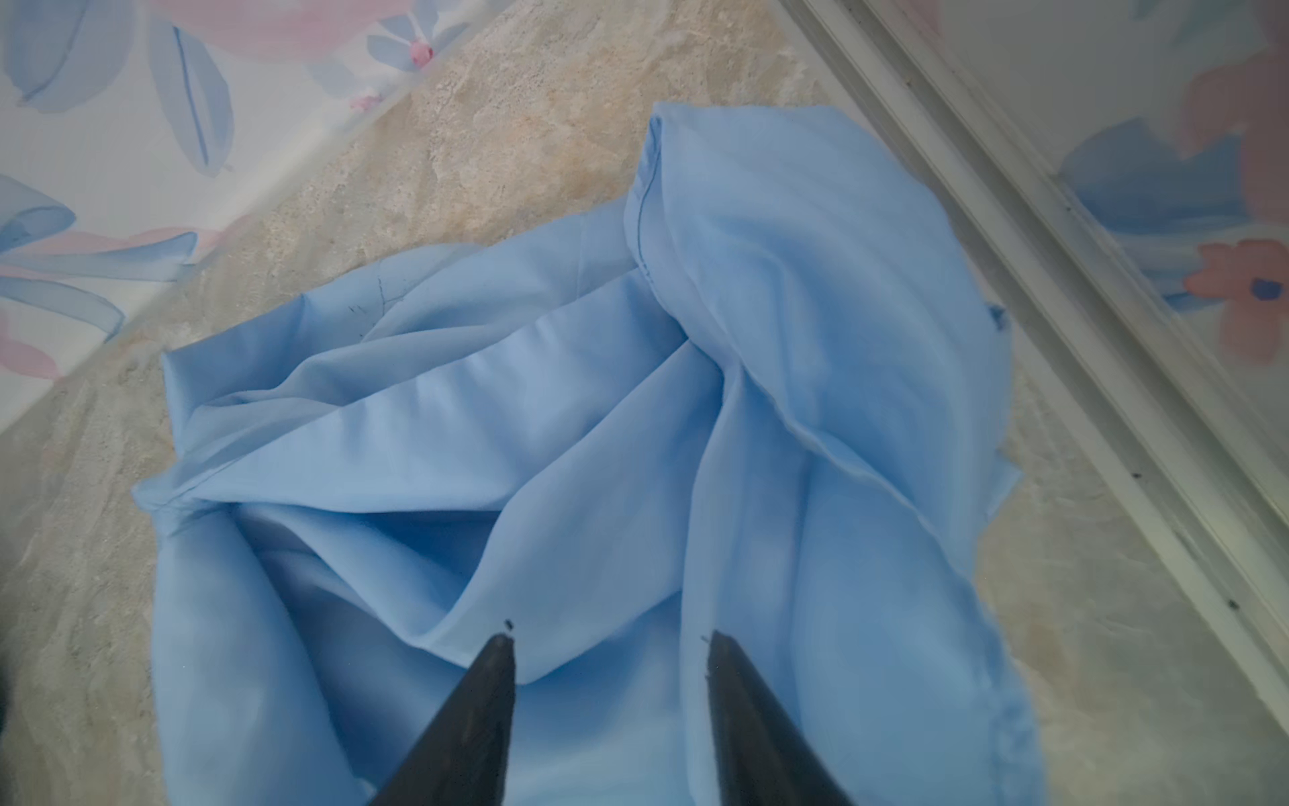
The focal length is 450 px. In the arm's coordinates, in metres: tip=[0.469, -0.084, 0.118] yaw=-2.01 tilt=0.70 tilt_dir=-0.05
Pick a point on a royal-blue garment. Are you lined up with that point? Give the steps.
Royal-blue garment: pixel (646, 426)
Where the gripper would land if lowered straight down: (652, 605)
Offset right in the picture ≈ 0.001 m
Offset up in the picture ≈ 0.050 m
Picture right, in the arm's axes = (cos(yaw), sin(yaw)) = (cos(-2.01), sin(-2.01)) = (-0.425, -0.905)
Picture up, in the arm's axes = (-sin(yaw), cos(yaw)) = (0.905, -0.425)
Move = offset right × picture right + offset up × picture up = 0.001 × (-0.425, -0.905) + 0.050 × (0.905, -0.425) = (0.045, -0.022) m
New position = tip + move = (0.469, -0.084) + (0.045, -0.022) = (0.514, -0.106) m
Distance to move = √(0.045² + (-0.022)²) = 0.050 m
Lined up (within 0.02 m)? 0.050 ≥ 0.02, so no
